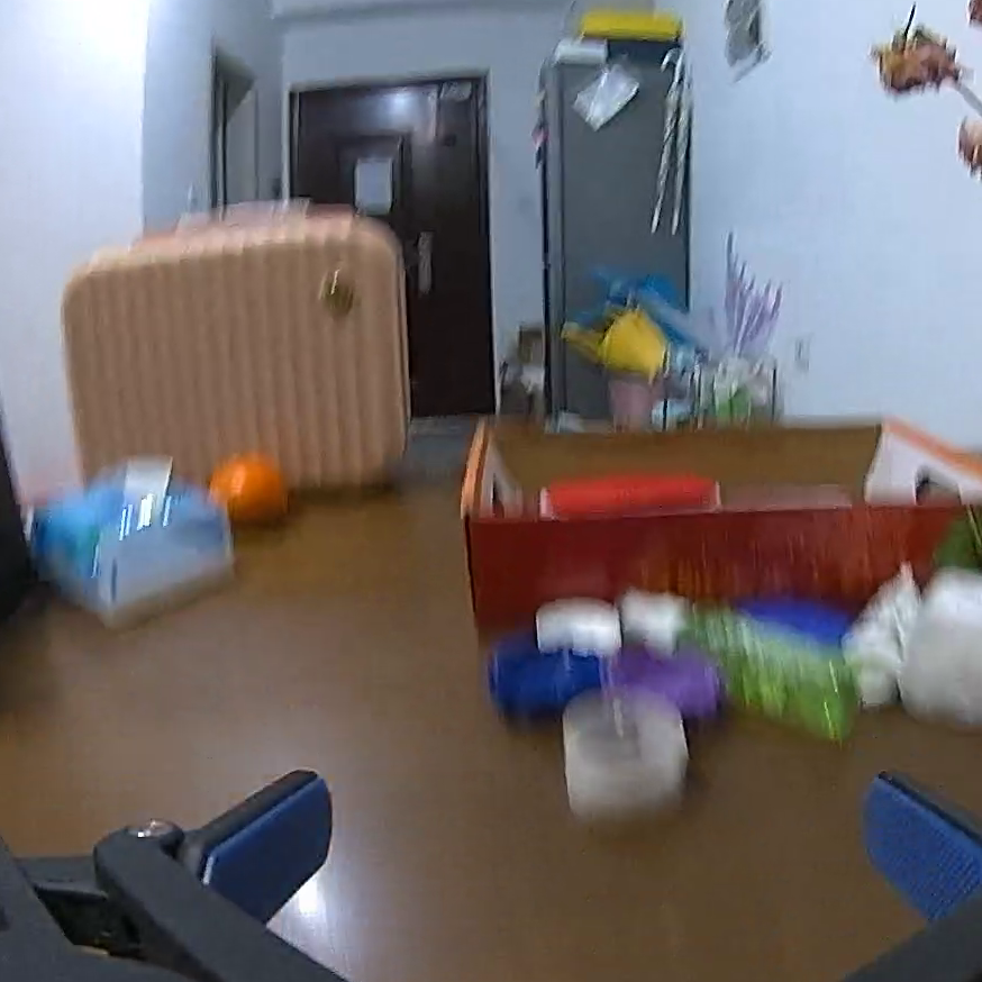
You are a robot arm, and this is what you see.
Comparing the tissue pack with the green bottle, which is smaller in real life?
green bottle

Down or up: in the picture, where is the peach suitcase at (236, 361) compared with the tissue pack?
up

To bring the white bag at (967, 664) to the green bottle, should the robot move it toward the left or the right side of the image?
left

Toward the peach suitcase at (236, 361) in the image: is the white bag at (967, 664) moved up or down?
up

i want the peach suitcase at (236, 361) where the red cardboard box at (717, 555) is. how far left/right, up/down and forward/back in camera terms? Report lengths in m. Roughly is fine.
0.36 to the right / 0.16 down / 0.20 back

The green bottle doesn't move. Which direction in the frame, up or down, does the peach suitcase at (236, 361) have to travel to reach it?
down

